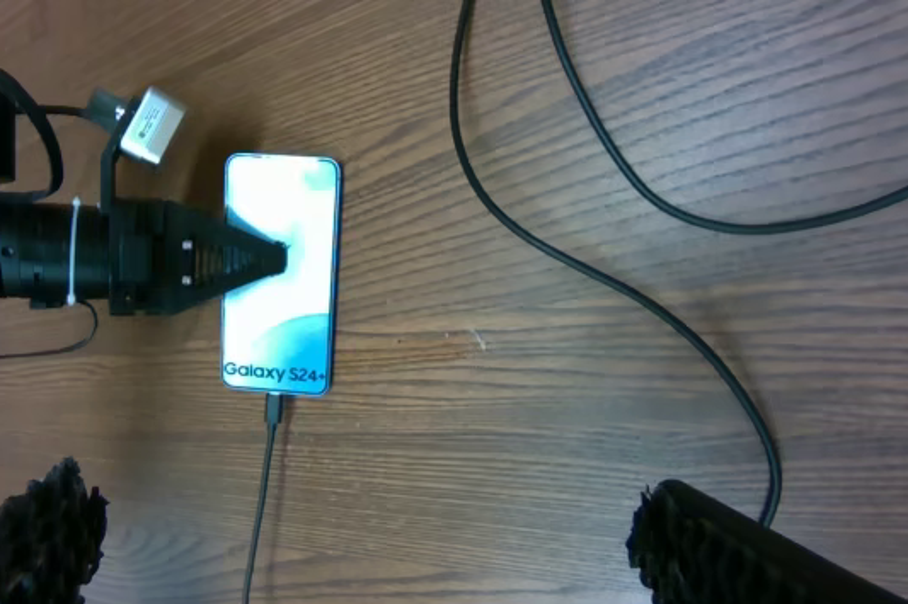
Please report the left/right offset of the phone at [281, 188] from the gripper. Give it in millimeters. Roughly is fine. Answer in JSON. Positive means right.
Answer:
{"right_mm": -69}
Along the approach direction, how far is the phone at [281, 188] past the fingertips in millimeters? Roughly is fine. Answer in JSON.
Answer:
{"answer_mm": 298}
